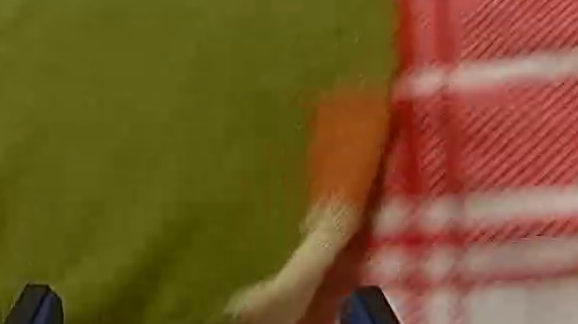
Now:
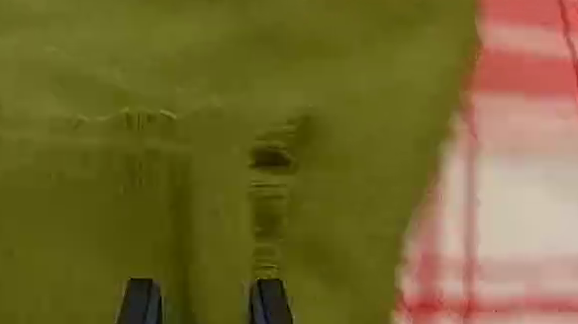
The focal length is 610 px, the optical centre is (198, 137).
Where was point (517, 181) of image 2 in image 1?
out of view
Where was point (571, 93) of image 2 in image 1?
out of view
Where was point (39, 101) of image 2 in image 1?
out of view
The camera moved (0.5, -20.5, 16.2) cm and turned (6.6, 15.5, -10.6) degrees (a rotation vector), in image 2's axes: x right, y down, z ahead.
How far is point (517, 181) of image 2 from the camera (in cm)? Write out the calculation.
Match in image 1: out of view, so can't triangulate
Estimated depth ≈ 17.4 cm
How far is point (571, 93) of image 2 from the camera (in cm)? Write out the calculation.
Match in image 1: out of view, so can't triangulate
Estimated depth ≈ 19.5 cm
